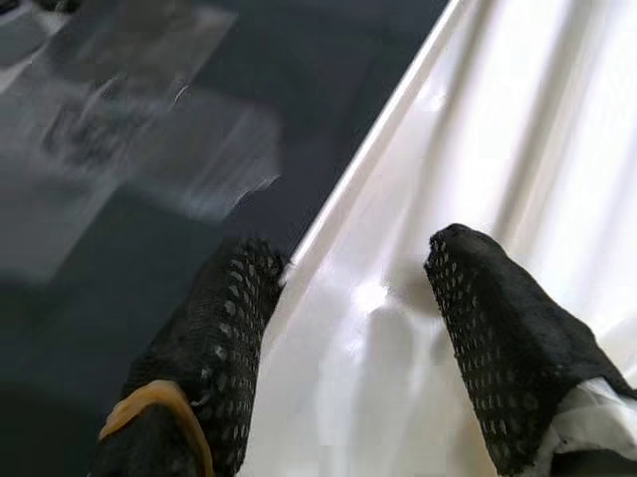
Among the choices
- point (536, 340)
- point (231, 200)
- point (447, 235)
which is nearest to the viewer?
point (536, 340)

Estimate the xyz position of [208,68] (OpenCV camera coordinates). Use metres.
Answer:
(-0.044, -0.067, 0.161)

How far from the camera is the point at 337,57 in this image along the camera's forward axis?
6.30 inches

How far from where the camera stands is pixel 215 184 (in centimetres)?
13.6

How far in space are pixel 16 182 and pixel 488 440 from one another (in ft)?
0.512

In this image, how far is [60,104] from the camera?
0.491 feet

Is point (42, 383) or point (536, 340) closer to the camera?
point (536, 340)

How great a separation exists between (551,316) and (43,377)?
12.0 centimetres

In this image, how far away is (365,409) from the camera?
11.0cm

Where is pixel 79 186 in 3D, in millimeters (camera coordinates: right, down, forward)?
(-80, -17, 136)

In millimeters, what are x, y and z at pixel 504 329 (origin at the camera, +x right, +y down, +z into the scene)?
(30, 15, 64)

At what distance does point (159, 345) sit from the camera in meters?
0.061

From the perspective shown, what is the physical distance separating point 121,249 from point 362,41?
0.121 metres

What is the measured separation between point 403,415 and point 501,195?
75mm

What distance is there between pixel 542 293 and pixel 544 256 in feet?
0.199

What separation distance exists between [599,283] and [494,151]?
5.2 cm

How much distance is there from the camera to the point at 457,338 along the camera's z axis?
8.5 centimetres

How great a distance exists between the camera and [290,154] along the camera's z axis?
141 mm

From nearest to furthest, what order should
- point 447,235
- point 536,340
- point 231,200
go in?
point 536,340, point 447,235, point 231,200

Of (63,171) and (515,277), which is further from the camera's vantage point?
(63,171)

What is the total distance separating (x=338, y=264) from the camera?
12.4 cm

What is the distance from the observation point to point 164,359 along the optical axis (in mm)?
58

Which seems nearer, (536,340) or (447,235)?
(536,340)
